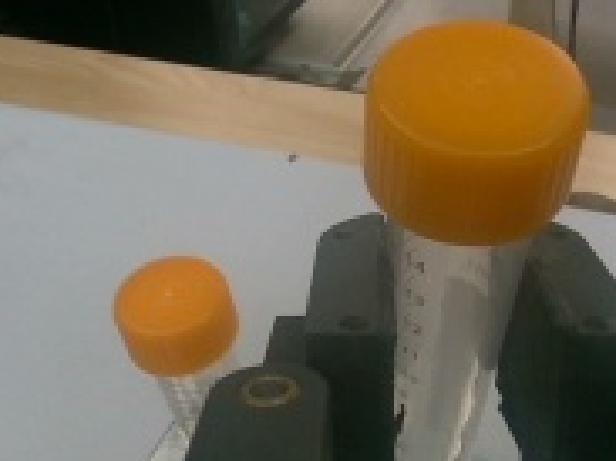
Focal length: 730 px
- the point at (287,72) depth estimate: 72.7 in
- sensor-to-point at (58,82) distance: 19.8 in
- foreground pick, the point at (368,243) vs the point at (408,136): The point at (408,136)
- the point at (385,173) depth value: 2.8 in
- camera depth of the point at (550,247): 3.5 in
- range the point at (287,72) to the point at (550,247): 70.9 in
